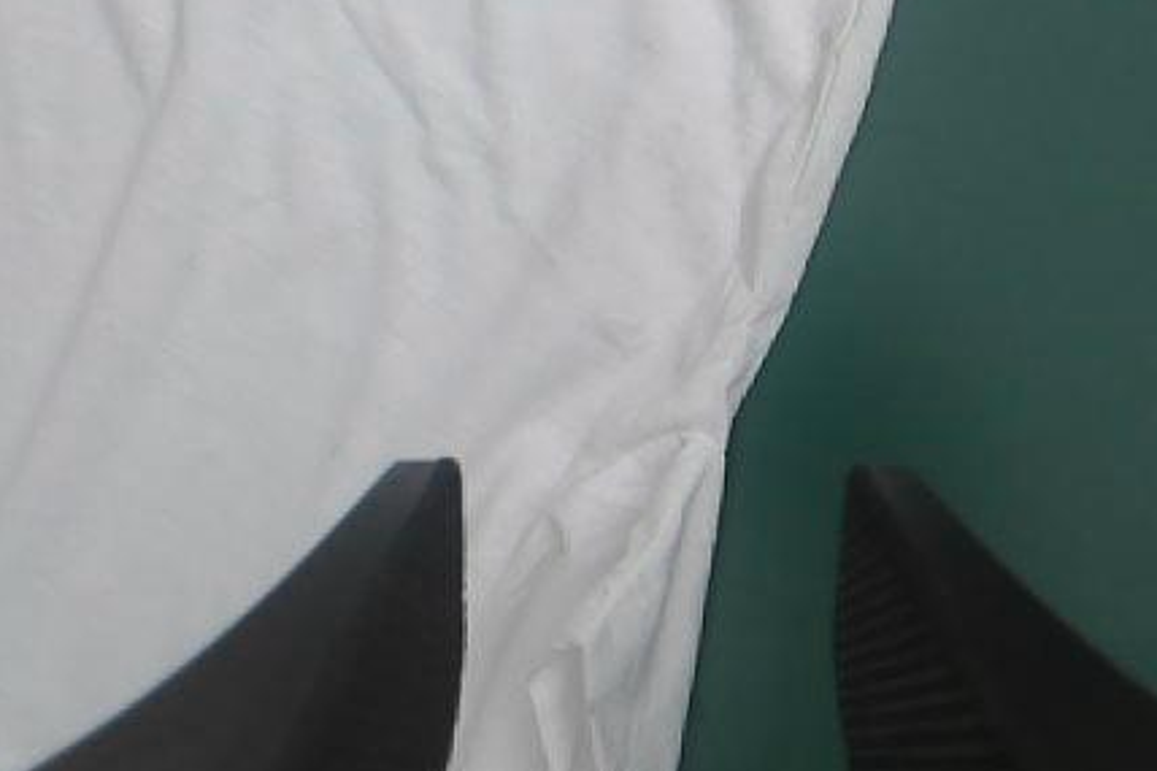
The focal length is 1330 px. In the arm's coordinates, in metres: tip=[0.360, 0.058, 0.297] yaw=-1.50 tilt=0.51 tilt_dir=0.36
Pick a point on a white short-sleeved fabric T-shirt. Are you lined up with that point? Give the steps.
White short-sleeved fabric T-shirt: pixel (328, 33)
Going straight down, the gripper lands at: (770, 445)
Offset right in the picture ≈ -0.120 m
Offset up in the picture ≈ 0.107 m
Picture right, in the arm's axes = (cos(yaw), sin(yaw)) = (cos(-1.50), sin(-1.50)) = (0.071, -0.997)
Picture up, in the arm's axes = (-sin(yaw), cos(yaw)) = (0.997, 0.071)
Move = offset right * picture right + offset up * picture up = -0.120 * (0.071, -0.997) + 0.107 * (0.997, 0.071) = (0.098, 0.127) m
Goal = tip + move = (0.360, 0.058) + (0.098, 0.127) = (0.458, 0.185) m
Distance to move = sqrt(0.098^2 + 0.127^2) = 0.160 m
Lined up (within 0.02 m)? 0.160 >= 0.02, so no
